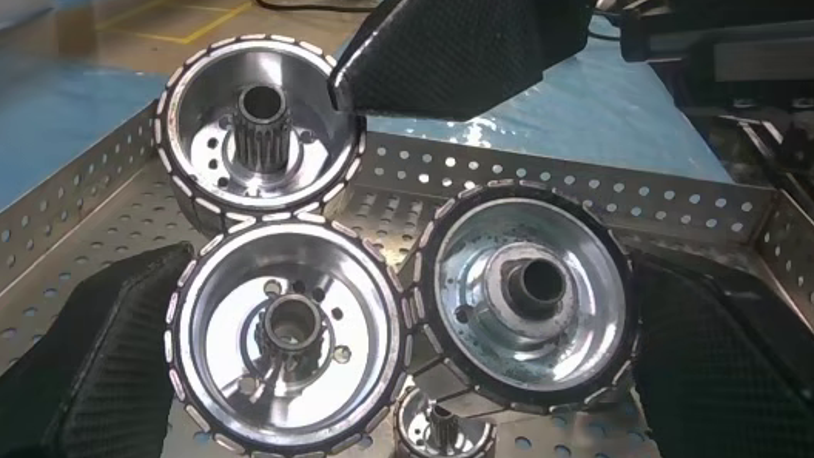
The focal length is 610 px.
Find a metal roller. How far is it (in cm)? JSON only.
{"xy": [253, 139], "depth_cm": 9.9}
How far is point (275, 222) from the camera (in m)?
0.092
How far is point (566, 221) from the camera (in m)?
0.094
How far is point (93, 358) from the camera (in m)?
0.068
